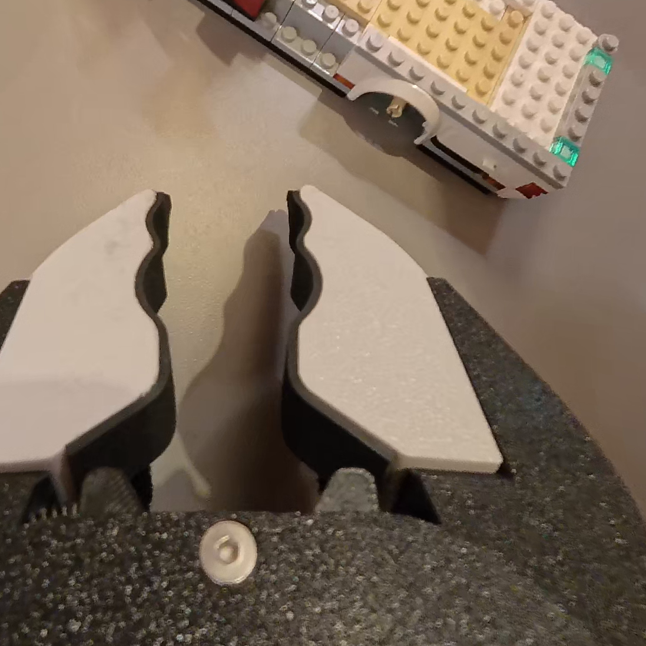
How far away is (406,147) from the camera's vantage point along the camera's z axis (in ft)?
0.56

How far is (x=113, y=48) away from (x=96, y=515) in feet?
0.45

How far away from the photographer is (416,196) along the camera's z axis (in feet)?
0.56

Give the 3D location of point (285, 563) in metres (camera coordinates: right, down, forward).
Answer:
(-0.005, 0.024, 0.055)

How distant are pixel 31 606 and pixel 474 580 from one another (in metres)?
0.04

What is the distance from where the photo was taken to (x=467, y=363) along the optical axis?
0.277 ft

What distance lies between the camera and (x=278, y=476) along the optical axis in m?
0.15

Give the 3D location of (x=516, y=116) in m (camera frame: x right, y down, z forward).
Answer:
(0.062, -0.070, 0.161)

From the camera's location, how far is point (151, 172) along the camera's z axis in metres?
0.14

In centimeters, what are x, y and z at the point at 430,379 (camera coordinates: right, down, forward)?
(1.5, 0.7, 8.1)

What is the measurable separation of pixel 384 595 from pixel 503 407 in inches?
1.36

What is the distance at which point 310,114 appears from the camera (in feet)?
0.51

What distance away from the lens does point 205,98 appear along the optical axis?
14.1cm

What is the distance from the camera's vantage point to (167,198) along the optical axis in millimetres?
121

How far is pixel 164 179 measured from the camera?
0.14 meters
